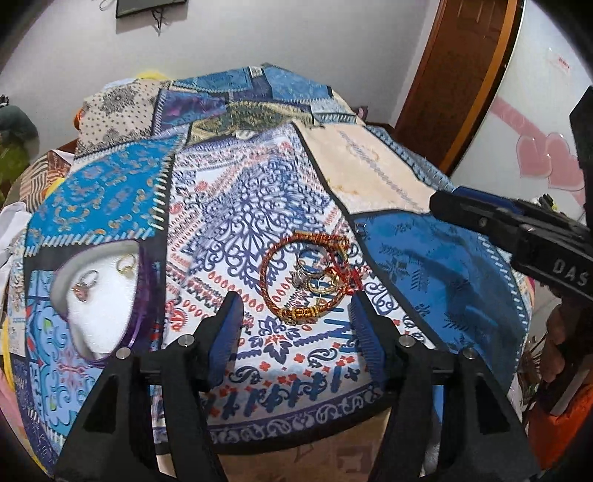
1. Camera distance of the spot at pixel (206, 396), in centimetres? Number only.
8.0
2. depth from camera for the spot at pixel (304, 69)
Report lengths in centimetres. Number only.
125.4
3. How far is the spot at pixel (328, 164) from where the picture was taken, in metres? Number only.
0.237
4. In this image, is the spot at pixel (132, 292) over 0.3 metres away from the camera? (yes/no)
no
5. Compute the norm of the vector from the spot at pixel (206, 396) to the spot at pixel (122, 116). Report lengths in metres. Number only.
0.567
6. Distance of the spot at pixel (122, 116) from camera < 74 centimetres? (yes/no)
yes
